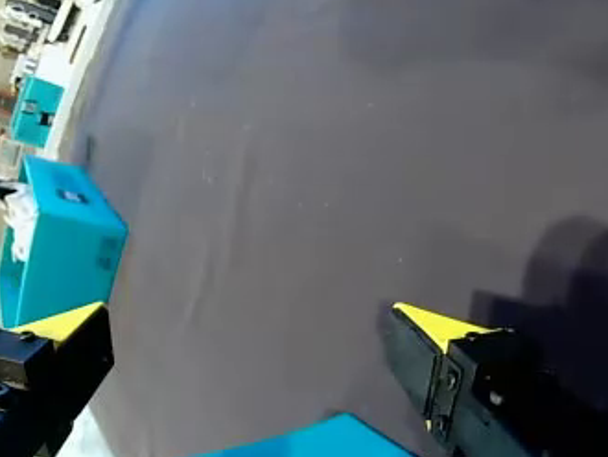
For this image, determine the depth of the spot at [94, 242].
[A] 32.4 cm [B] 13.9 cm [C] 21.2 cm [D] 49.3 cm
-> [D] 49.3 cm
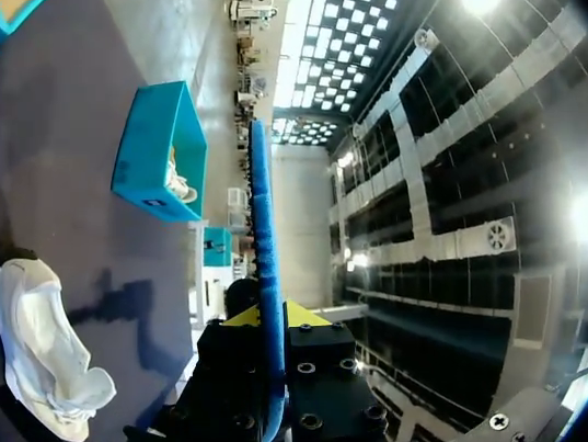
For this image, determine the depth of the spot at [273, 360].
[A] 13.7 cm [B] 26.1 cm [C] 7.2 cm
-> [C] 7.2 cm
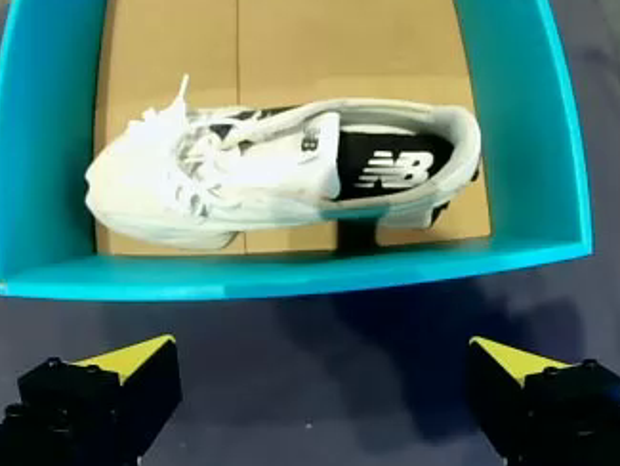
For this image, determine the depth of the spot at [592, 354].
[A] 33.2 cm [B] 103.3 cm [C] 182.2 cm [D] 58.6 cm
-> [A] 33.2 cm
